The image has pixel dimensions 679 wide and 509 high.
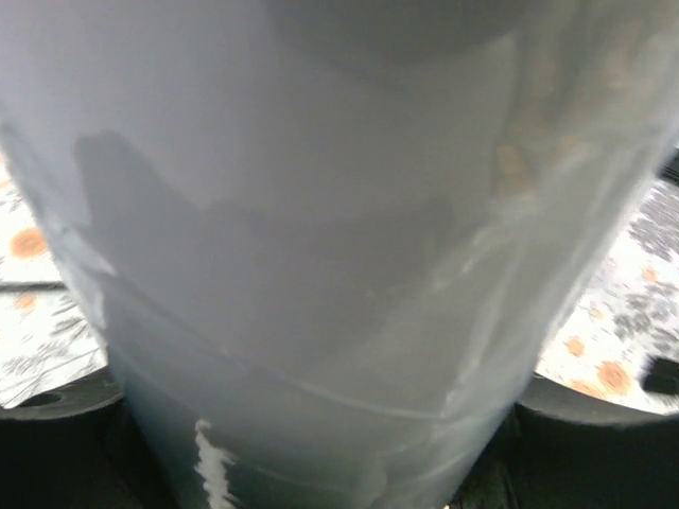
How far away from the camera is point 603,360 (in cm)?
40.3

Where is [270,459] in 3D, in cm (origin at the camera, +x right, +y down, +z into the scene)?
(-0.9, 2.8, 6.1)

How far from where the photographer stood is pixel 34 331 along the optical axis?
14.28 inches

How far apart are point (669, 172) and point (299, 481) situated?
2.192ft

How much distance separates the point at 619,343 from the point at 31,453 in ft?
1.538

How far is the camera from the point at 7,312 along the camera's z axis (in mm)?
371

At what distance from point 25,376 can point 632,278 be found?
0.558 m

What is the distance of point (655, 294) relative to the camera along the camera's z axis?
45.6cm

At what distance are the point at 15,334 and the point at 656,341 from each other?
55.7cm

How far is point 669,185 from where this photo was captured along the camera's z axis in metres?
0.568

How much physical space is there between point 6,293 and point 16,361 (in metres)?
0.070

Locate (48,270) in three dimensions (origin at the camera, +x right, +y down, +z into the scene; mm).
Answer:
(-261, 15, 399)

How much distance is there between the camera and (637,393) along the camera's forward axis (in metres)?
0.386

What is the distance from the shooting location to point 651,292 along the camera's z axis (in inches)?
17.99

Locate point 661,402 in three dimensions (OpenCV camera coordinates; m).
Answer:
(0.270, 0.124, 0.384)

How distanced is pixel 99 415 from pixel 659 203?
636 millimetres

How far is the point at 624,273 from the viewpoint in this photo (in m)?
0.469

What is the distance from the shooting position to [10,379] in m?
0.337
